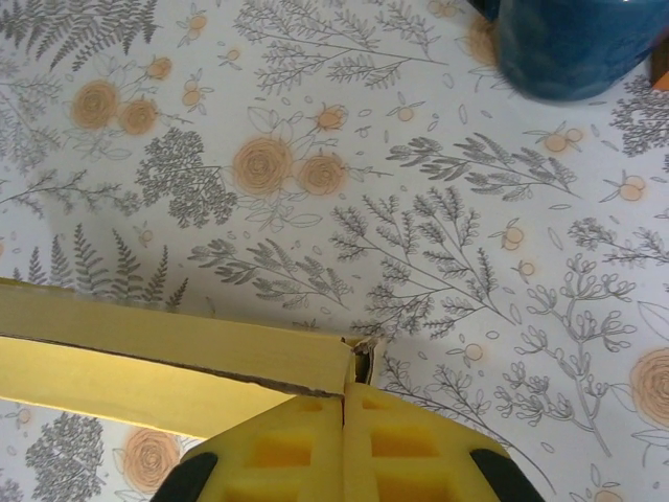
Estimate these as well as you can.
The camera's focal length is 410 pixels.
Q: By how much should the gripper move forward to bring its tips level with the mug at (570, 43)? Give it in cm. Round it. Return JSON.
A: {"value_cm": 14}
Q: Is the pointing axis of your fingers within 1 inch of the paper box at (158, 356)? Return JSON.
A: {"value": false}
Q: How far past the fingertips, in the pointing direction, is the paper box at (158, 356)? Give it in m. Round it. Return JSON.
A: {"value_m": 0.01}
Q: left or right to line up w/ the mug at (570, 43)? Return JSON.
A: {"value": "right"}
